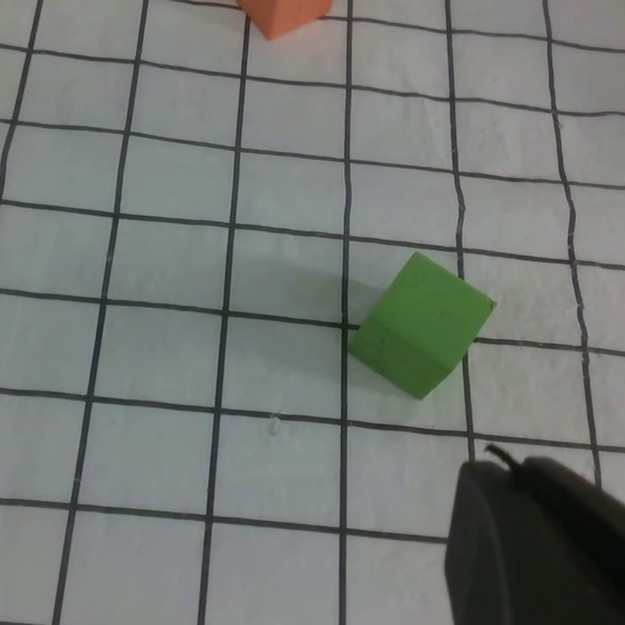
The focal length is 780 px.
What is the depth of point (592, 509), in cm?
10.0
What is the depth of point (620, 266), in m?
0.335
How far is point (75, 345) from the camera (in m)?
0.298
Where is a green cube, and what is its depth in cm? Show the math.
Position in the image: (421, 322)
Edges: (385, 379), (457, 276)
Apparent size = √((457 − 385)² + (379 − 276)²) = 126 px
Real size ≈ 4.6 cm
Distance = focal length × real size ÷ apparent size = 780 × 4.6 ÷ 126 = 28.5 cm
